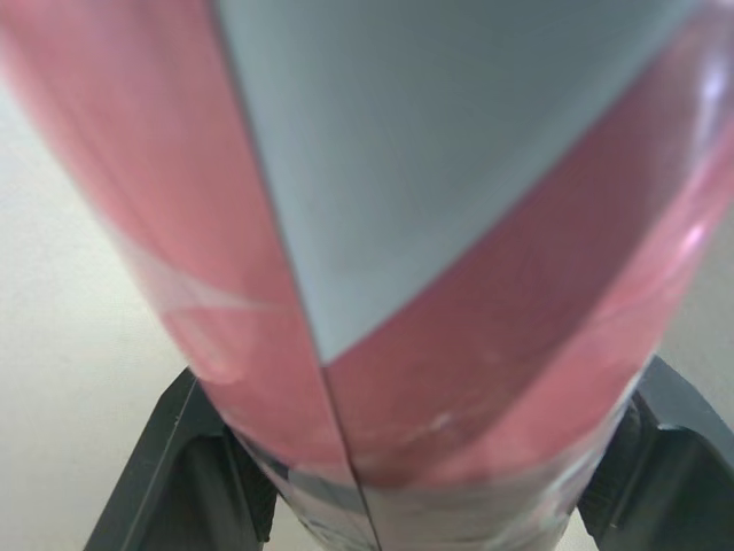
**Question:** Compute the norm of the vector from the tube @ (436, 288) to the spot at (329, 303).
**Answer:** About 1.4 centimeters.

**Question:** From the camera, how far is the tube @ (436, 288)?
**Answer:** About 5.8 centimeters.

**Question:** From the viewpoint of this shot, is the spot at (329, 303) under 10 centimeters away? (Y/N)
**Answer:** Y.

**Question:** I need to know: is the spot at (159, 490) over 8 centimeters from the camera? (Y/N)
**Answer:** N.

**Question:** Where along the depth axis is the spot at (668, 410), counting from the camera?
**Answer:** About 6.0 centimeters.

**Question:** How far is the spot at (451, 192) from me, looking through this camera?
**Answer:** About 6.1 centimeters.

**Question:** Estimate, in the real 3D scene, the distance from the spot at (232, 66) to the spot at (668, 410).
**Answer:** About 7.6 centimeters.

